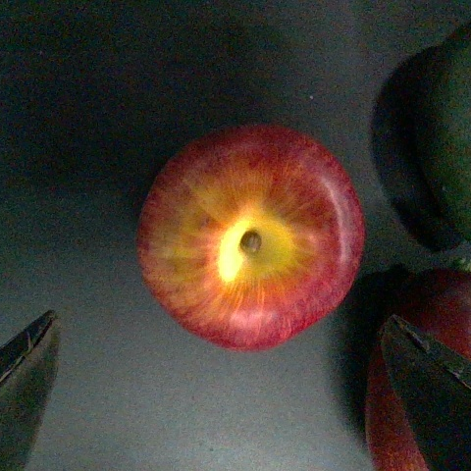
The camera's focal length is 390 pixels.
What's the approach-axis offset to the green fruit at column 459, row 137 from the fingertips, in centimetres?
It's 7.7 cm.
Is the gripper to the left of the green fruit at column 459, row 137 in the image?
yep
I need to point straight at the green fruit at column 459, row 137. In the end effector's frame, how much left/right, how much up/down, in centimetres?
The gripper should go 9.9 cm right and 2.8 cm up.
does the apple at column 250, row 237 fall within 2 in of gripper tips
yep
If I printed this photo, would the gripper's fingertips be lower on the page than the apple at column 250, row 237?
Yep.
